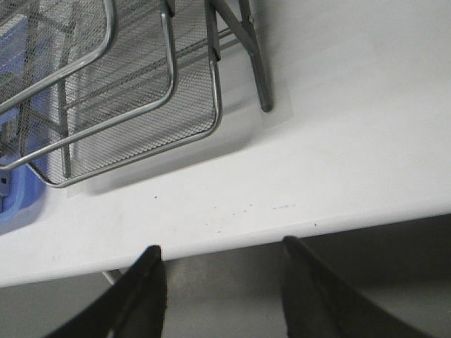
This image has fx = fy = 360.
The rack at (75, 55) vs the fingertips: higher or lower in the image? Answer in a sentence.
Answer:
In the image, the rack at (75, 55) appears higher than the fingertips.
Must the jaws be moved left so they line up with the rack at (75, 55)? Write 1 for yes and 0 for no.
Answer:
1
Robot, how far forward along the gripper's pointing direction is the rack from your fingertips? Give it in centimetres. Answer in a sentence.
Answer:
The approach-axis offset between the TCP and the rack is 15.1 cm.
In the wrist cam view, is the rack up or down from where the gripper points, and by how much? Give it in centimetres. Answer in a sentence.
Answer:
The vertical component of the rack's offset from the gripper axis, in the wrist image, is 5.6 cm up.
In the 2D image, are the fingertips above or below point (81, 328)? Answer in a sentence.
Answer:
The fingertips appear above point (81, 328) in the 2D image.
